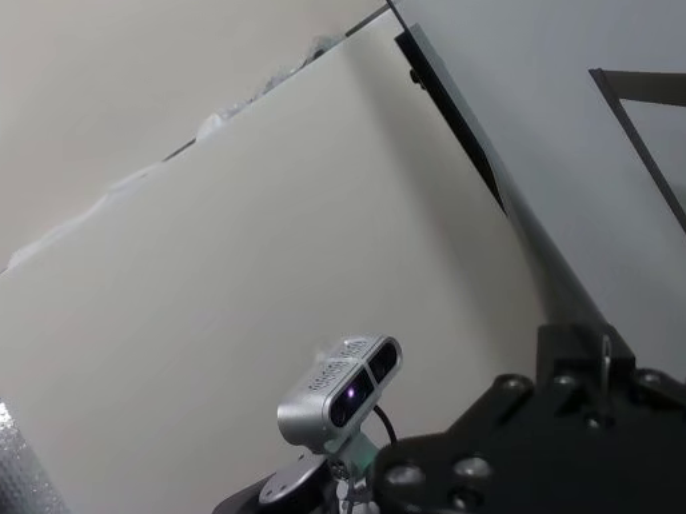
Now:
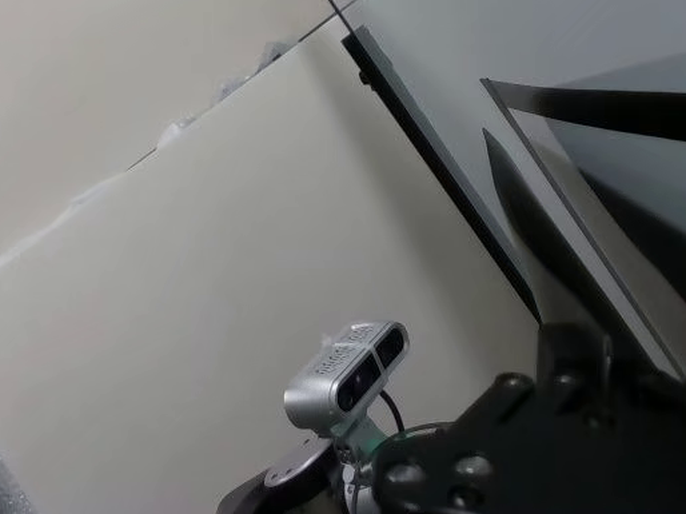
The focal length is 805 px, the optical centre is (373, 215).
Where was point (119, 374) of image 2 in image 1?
[150, 365]
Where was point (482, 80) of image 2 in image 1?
[592, 71]
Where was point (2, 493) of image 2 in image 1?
[26, 480]
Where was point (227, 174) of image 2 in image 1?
[267, 169]
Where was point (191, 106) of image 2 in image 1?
[231, 100]
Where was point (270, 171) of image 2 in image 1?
[310, 167]
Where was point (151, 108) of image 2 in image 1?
[190, 101]
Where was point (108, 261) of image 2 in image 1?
[145, 251]
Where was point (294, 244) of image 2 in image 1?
[331, 242]
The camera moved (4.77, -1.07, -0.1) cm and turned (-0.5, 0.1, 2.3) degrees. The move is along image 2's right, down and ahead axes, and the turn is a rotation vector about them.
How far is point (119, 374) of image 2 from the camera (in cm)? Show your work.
Same point in image 1: (150, 365)
Lens distortion: small
Corrected for the turn = (150, 365) rotated by (0.5, -0.1, -2.3) degrees = (155, 367)
Disparity in x = 155 - 119 = 36 px
Pixels from centre = 155 - 373 = -218 px
Depth = (focal length * move right - pixels from centre * move ahead) / disparity = (805 * 4.77 - (-218) * (-0.1)) / 36 = (3839.85 - 21.8) / 36 = 3818.05 / 36 = 106.1 cm
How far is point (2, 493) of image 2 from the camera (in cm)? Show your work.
Same point in image 1: (26, 480)
Lens distortion: small
Corrected for the turn = (26, 480) rotated by (0.5, -0.1, -2.3) degrees = (36, 486)
Disparity in x = 36 - 2 = 34 px
Pixels from centre = 36 - 373 = -337 px
Depth = (focal length * move right - pixels from centre * move ahead) / disparity = (805 * 4.77 - (-337) * (-0.1)) / 34 = (3839.85 - 33.7) / 34 = 3806.15 / 34 = 111.9 cm
